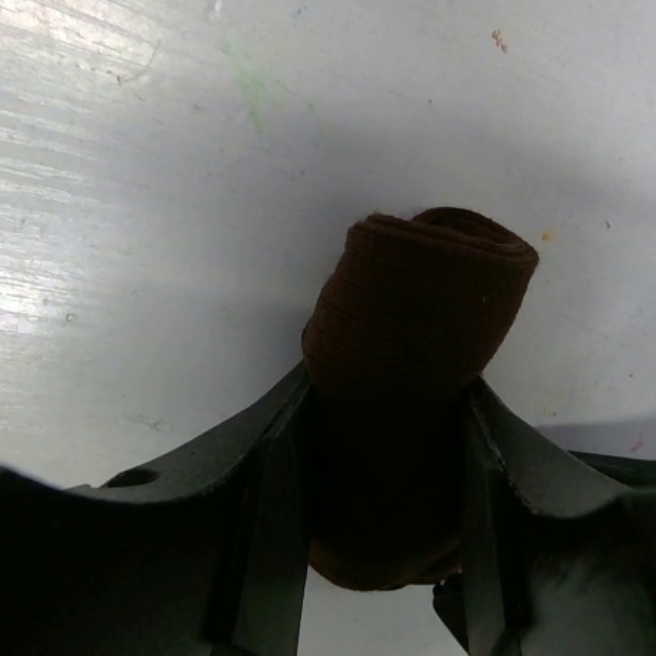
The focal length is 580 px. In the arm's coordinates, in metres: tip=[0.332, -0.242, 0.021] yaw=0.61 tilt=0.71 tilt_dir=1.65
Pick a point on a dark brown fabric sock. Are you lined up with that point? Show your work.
Dark brown fabric sock: at (420, 300)
Spot straight below the gripper: (390, 373)
Offset right in the image ≈ -0.004 m
Offset up in the image ≈ 0.027 m
Image right, in the arm's axes = (cos(yaw), sin(yaw)) = (cos(0.61), sin(0.61)) = (0.820, 0.573)
Image up, in the arm's axes = (-sin(yaw), cos(yaw)) = (-0.573, 0.820)
Move = offset right · image right + offset up · image up = -0.004 · (0.820, 0.573) + 0.027 · (-0.573, 0.820) = (-0.019, 0.020) m
Goal = tip + move = (0.332, -0.242) + (-0.019, 0.020) = (0.313, -0.222) m
Distance to move = √((-0.019)² + 0.020²) = 0.028 m
Lined up (within 0.02 m)? 0.028 ≥ 0.02, so no
